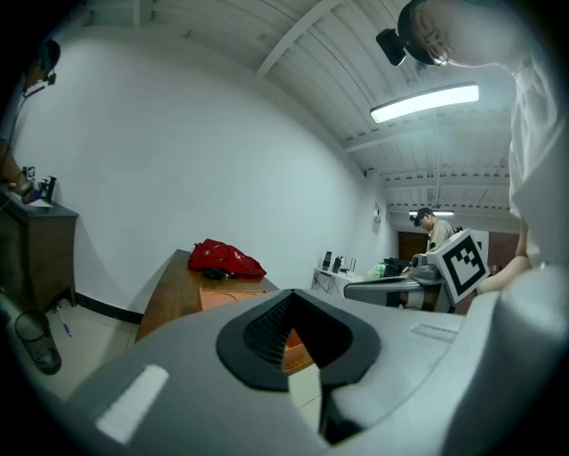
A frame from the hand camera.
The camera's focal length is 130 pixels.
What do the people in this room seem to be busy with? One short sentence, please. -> They seem to be working at tables, with at least one person handling the gripper device that carries this camera.
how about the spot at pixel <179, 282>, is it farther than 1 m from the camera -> No
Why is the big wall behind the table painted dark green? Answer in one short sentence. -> The wall behind the table is actually white, not dark green.
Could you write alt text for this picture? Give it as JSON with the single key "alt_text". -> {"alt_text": "Fisheye view past a gripper's jaws into a white-walled room with people at work, a red cloth-like item on a wooden table and a black-and-white square marker."}
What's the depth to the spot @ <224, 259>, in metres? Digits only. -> 0.72
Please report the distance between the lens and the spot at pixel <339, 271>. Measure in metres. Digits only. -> 1.60
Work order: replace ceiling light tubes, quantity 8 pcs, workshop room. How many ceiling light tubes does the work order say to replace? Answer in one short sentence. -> The work order says to replace 8 pcs.
